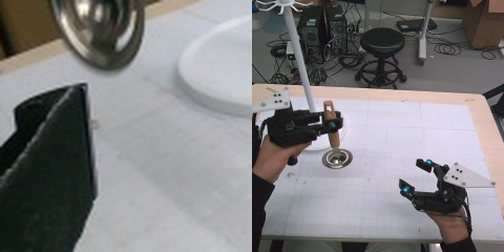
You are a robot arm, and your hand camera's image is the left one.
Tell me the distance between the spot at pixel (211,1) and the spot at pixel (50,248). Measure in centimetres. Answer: ~62.5 centimetres
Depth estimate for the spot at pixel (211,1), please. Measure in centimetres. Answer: ~67.3 centimetres
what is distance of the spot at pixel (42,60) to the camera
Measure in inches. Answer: ~26.2 inches
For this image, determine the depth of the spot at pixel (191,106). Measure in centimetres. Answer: ~44.9 centimetres
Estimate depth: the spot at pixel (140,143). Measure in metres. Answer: ~0.419 metres
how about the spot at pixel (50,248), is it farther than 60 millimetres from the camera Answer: Yes
